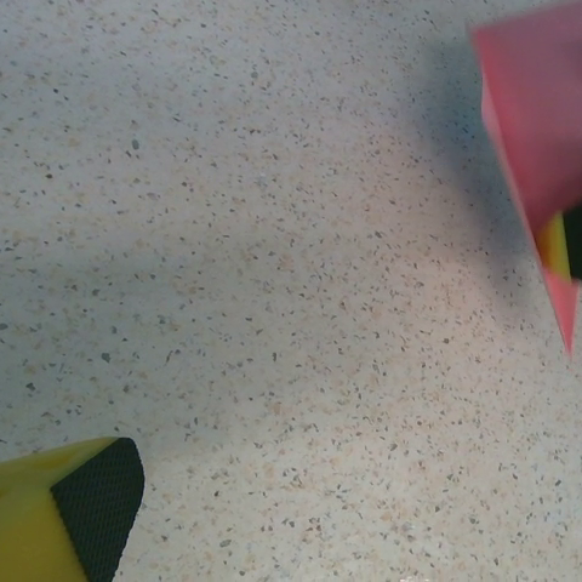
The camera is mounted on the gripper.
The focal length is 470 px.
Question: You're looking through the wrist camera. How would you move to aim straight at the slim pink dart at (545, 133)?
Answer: Right 3.8 inches; up 1.2 inches

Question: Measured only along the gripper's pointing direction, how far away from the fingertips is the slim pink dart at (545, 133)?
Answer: 8.1 inches

